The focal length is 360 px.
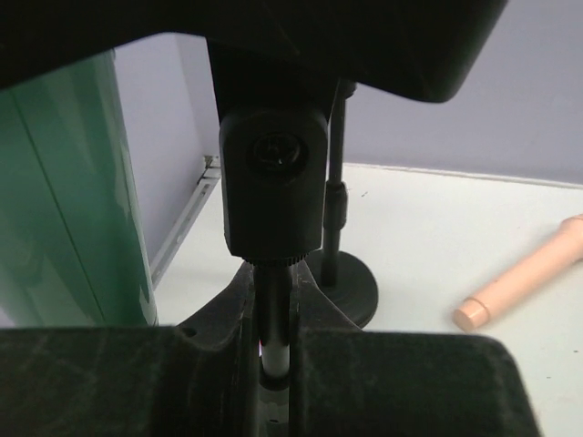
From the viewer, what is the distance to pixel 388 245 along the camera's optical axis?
0.449m

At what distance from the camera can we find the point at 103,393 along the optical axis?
3.0 centimetres

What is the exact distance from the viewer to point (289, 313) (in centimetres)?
8.9

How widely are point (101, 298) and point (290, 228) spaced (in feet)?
0.190

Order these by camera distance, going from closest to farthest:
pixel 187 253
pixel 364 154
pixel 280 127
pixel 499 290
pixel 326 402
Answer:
pixel 326 402 → pixel 280 127 → pixel 499 290 → pixel 187 253 → pixel 364 154

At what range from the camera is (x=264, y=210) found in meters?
0.082

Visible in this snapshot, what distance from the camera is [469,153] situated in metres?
0.541

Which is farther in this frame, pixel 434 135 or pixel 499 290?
pixel 434 135

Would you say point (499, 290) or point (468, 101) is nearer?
point (499, 290)

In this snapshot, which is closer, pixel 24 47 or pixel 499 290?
pixel 24 47

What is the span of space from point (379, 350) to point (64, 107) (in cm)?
7.3

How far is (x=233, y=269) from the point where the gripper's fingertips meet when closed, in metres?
0.288

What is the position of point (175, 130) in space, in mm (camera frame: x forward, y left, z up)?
(520, 173, 135)

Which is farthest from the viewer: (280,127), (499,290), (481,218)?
(481,218)

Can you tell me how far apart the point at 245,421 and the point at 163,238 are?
47.3cm

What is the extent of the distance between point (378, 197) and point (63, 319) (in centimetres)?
46.6

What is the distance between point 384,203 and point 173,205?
12.23 inches

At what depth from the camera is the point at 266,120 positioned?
0.069 metres

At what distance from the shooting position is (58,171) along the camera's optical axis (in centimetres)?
7.4

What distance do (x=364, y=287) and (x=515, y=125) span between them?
13.09 inches

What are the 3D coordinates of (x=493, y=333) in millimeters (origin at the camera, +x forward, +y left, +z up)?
(357, -202, -112)

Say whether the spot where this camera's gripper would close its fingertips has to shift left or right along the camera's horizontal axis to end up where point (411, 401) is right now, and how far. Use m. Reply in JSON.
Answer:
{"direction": "right", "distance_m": 0.016}

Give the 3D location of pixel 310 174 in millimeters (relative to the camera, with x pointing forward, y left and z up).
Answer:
(79, -4, 11)

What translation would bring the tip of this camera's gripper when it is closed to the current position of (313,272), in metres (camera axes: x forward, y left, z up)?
(0.236, -0.028, -0.035)

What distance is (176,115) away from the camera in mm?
519

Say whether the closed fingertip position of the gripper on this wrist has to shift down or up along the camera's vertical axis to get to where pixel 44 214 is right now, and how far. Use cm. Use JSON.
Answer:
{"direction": "up", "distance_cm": 2.1}

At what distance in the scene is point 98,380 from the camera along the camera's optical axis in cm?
3.1
